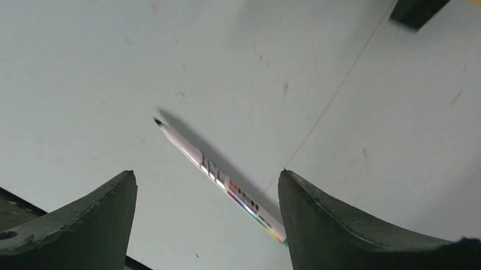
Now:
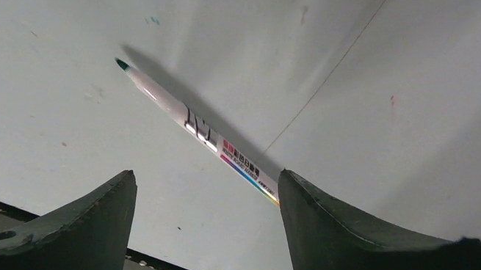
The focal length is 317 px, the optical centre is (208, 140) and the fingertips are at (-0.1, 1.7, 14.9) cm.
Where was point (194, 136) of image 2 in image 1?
[207, 175]
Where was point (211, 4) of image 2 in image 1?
[220, 82]
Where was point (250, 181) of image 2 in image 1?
[252, 215]
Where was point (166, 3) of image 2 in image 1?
[189, 82]
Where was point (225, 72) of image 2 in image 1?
[230, 128]
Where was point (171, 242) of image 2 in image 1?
[190, 268]
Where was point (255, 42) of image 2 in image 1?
[251, 108]
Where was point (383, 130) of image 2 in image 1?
[361, 177]
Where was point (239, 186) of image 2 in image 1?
[244, 220]
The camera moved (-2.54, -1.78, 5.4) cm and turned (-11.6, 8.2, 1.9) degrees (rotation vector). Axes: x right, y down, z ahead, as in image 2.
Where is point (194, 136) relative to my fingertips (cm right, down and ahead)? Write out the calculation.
In image 1: (207, 175)
Lens distortion: small
Without the rotation = (207, 175) rotated by (11.6, -8.2, -1.9) degrees = (161, 111)
Shift in x = 161 − 194 = -33 px
Pixels from centre = 161 − 208 = -47 px
Depth = (focal length × move right − pixels from centre × move ahead) ÷ shift = (317 × (-2.54) − (-47) × 5.4) ÷ (-33) = (-805.18 − (-253.8)) ÷ (-33) = -551.38 ÷ (-33) = 16.7 cm
Right of the camera = (x − centre x) × depth ÷ focal length = (194 − 208) × 16.7 ÷ 317 = -0.7 cm
Down from the camera = (y − centre y) × depth ÷ focal length = (136 − 140) × 16.7 ÷ 317 = -0.2 cm
From the fingertips = (right, down, depth) − fingertips = (-0.7, -0.2, 16.7) − (-0.1, 1.7, 14.9) = (-0.6, -1.9, 1.8) cm
Between the fingers? no
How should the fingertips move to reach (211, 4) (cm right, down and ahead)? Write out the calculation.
In image 1: (220, 82)
Lens distortion: small
Without the rotation = (220, 82) rotated by (11.6, -8.2, -1.9) degrees = (171, 12)
Shift in x = 171 − 211 = -40 px
Pixels from centre = 171 − 208 = -37 px
Depth = (focal length × move right − pixels from centre × move ahead) ÷ shift = (317 × (-2.54) − (-37) × 5.4) ÷ (-40) = (-805.18 − (-199.8)) ÷ (-40) = -605.38 ÷ (-40) = 15.1 cm
Right of the camera = (x − centre x) × depth ÷ focal length = (211 − 208) × 15.1 ÷ 317 = 0.1 cm
Down from the camera = (y − centre y) × depth ÷ focal length = (4 − 140) × 15.1 ÷ 317 = -6.5 cm
From the fingertips = (right, down, depth) − fingertips = (0.1, -6.5, 15.1) − (-0.1, 1.7, 14.9) = (0.2, -8.2, 0.2) cm
Between the fingers? no
